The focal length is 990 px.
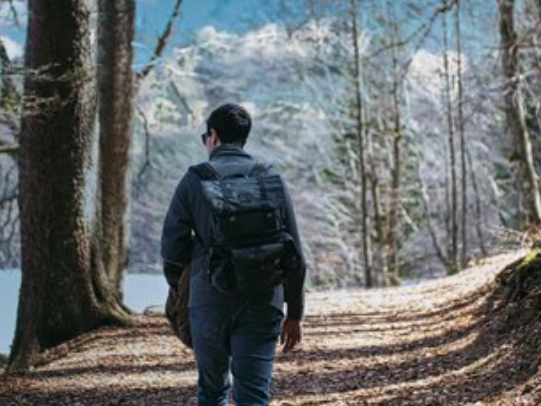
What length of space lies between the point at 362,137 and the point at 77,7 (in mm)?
20328

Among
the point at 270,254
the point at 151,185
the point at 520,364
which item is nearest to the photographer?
the point at 270,254

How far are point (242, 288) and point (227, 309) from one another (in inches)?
6.8

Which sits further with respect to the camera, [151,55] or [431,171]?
[431,171]

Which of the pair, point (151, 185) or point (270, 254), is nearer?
point (270, 254)

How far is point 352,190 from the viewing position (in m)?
40.5

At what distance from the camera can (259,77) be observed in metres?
51.8

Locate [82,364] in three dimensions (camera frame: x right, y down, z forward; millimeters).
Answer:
(-1820, 1572, 9884)

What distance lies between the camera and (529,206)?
60.6ft

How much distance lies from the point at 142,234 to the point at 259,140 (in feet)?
49.9

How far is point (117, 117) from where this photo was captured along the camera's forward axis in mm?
14259

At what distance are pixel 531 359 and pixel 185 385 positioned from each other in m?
3.37

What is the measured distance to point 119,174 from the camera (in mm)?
14334

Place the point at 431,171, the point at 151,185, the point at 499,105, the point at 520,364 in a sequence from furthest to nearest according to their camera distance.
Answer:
1. the point at 151,185
2. the point at 431,171
3. the point at 499,105
4. the point at 520,364

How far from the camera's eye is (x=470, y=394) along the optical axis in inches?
285

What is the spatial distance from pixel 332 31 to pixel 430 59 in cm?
1625

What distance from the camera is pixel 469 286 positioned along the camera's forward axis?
47.6ft

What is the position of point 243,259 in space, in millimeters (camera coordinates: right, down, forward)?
(-124, 270, 4733)

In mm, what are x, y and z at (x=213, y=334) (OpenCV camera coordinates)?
(-274, 641, 4887)

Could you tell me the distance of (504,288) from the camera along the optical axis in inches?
413

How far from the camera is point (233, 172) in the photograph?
4.89 m

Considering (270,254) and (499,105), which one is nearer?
(270,254)

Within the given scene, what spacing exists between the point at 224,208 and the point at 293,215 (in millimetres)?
355
